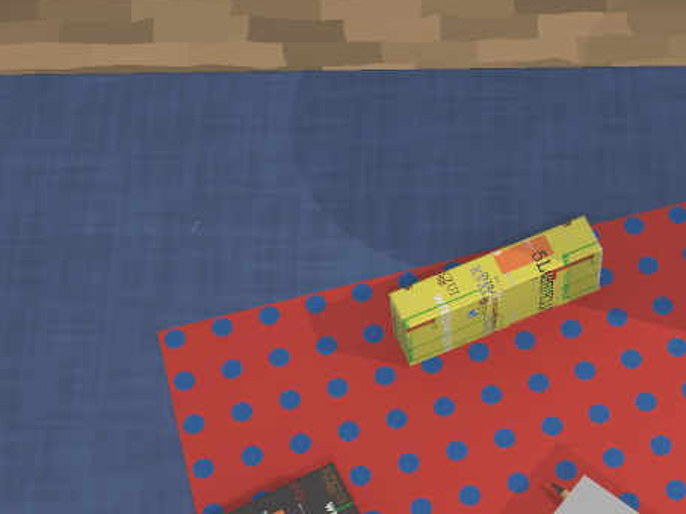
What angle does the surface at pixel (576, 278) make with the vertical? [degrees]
0°
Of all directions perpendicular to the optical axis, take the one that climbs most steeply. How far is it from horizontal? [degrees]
29°
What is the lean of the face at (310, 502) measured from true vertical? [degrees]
90°
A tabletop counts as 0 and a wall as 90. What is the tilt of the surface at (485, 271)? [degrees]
0°
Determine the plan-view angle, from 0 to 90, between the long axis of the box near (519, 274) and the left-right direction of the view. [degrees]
22°
